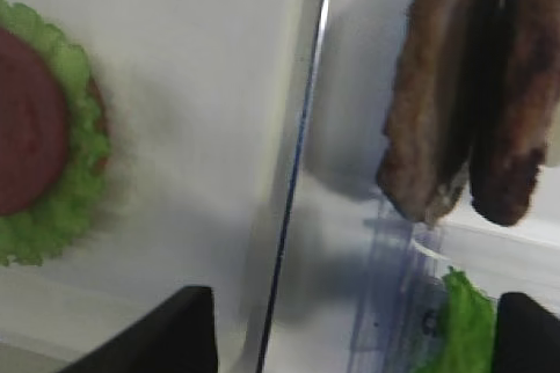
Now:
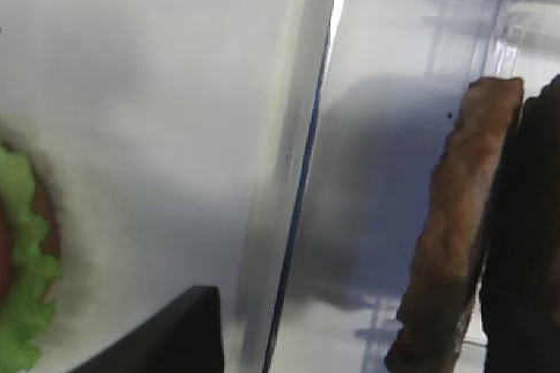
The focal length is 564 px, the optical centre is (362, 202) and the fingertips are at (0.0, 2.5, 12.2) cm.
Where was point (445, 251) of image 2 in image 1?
[418, 63]
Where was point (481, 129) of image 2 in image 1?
out of view
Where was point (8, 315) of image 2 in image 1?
[65, 190]
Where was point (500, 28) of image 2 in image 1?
out of view
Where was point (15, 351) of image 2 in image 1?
[69, 218]
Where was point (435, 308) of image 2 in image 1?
[412, 117]
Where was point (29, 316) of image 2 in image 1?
[82, 188]
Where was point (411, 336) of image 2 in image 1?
[393, 149]
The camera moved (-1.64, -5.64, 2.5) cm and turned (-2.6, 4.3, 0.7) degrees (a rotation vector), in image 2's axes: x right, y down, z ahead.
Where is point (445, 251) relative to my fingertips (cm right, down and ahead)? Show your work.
Same point in image 1: (418, 63)
Lens distortion: small
Corrected for the turn = (418, 63) rotated by (2.6, -4.3, -0.7) degrees = (374, 36)
Shift in y = 36 - 251 = -215 px
Pixels from centre = 36 - 202 = -166 px
Depth = (focal length * move down - pixels from centre * move ahead) / shift = (564 * (-5.64) - (-166) * 2.5) / (-215) = (-3180.96 - (-415)) / (-215) = -2765.96 / (-215) = 12.9 cm
Right of the camera = (x - centre x) * depth / focal length = (445 - 362) * 12.9 / 564 = 1.9 cm
Down from the camera = (y - centre y) * depth / focal length = (251 - 202) * 12.9 / 564 = 1.1 cm
Offset = (right, down, depth) - fingertips = (1.9, 1.1, 12.9) - (0.0, 2.5, 12.2) = (1.9, -1.4, 0.7) cm
If I closed now, would that point be between the fingertips? maybe
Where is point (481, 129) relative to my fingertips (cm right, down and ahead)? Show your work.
Same point in image 1: out of view, so can't triangulate
Estimated depth ~ 13.4 cm
Right of the camera = (x - centre x) * depth / focal length = (481 - 362) * 13.4 / 564 = 2.8 cm
Down from the camera = (y - centre y) * depth / focal length = (129 - 202) * 13.4 / 564 = -1.7 cm
Offset = (right, down, depth) - fingertips = (2.8, -1.7, 13.4) - (0.0, 2.5, 12.2) = (2.8, -4.2, 1.2) cm
If I closed now, would that point be between the fingertips? no
